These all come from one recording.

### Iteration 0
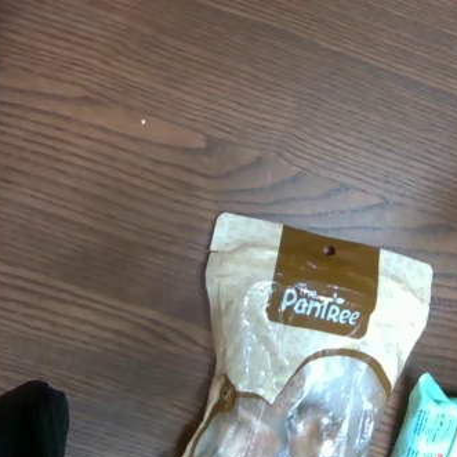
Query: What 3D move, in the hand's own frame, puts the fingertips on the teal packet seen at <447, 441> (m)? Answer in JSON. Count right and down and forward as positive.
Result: {"right_m": 0.112, "down_m": 0.165, "forward_m": 0.133}
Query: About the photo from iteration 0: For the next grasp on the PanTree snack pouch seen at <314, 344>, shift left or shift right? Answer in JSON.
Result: {"value": "right"}

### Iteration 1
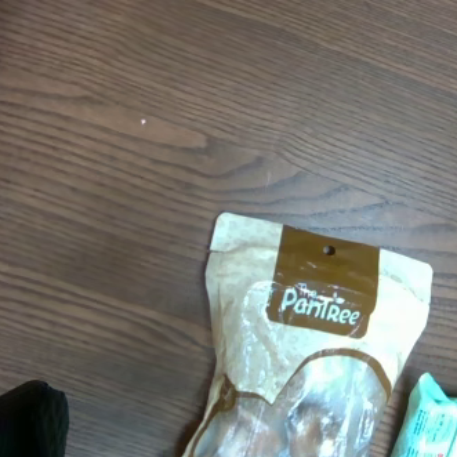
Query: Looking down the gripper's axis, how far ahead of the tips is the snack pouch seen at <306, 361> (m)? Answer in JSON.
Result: {"value_m": 0.152}
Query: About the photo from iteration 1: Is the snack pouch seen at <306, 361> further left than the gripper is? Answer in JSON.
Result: {"value": false}
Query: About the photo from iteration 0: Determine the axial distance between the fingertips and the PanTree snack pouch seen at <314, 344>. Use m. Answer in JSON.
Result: {"value_m": 0.157}
